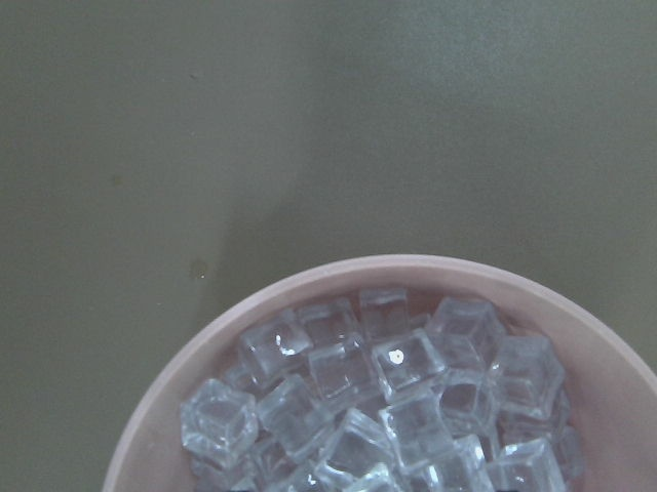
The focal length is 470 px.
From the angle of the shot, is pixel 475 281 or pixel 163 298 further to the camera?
pixel 163 298

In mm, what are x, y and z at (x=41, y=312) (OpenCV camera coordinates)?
(-156, 37, 256)

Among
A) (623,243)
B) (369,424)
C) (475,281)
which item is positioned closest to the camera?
(475,281)

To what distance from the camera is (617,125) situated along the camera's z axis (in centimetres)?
25.5

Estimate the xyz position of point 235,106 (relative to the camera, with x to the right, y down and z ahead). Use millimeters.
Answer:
(-51, -75, 257)

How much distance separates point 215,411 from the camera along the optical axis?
191mm

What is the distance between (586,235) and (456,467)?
0.469 ft

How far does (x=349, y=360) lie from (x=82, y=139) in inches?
7.37

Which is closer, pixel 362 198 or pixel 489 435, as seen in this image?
pixel 489 435

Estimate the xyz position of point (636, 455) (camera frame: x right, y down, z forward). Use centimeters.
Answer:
(11.2, 7.7, 17.2)

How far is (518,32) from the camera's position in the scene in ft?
0.841

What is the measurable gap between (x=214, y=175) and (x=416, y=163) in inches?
4.30

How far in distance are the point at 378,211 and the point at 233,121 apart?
0.092m

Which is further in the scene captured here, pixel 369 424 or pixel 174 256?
pixel 174 256

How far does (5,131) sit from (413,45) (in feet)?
0.744

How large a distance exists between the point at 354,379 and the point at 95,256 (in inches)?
6.20

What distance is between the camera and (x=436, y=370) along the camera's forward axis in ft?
0.637

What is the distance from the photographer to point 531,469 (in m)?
0.193

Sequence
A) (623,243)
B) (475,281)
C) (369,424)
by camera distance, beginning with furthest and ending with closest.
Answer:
(623,243) > (369,424) > (475,281)

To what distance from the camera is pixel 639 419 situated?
0.538 ft

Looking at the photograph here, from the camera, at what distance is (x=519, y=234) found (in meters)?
0.254

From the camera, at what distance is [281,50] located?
25.7 centimetres

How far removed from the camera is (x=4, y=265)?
0.842 ft
